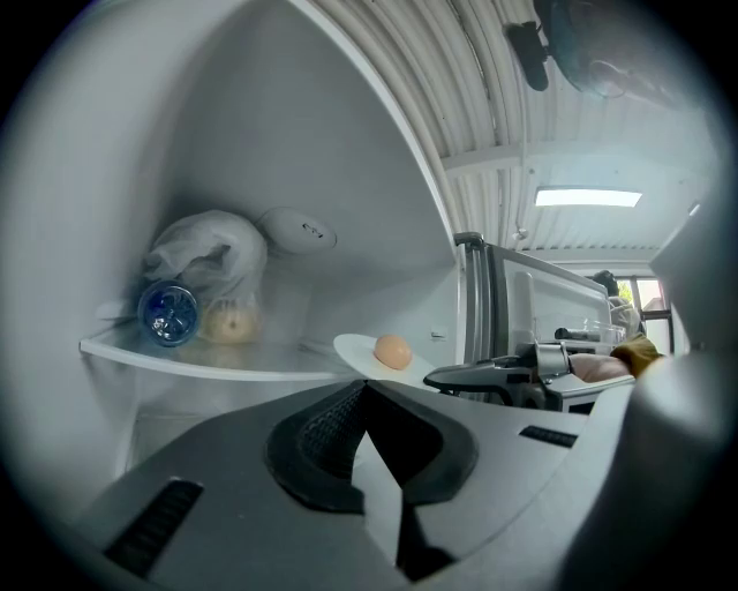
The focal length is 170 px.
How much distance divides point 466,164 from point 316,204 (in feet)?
5.19

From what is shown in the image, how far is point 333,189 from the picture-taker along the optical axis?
18.0cm

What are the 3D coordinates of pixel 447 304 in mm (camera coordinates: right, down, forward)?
(149, 15, 303)

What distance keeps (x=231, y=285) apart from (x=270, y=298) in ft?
0.67

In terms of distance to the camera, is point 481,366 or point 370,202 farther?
point 370,202

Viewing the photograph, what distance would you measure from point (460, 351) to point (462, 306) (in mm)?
81

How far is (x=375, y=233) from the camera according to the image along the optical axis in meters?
0.25

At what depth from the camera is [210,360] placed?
0.29m

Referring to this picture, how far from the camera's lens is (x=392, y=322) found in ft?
1.16

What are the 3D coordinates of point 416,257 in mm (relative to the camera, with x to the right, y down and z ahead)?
(91, -69, 304)

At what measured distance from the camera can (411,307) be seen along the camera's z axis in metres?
0.34

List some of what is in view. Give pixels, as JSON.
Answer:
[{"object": "blue cap", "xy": [170, 315]}]

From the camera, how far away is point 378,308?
0.38m

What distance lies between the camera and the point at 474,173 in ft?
3.80

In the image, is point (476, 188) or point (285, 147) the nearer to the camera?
point (285, 147)

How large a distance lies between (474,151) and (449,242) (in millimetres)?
1619

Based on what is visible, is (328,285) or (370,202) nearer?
(370,202)

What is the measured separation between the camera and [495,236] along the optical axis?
2038 millimetres
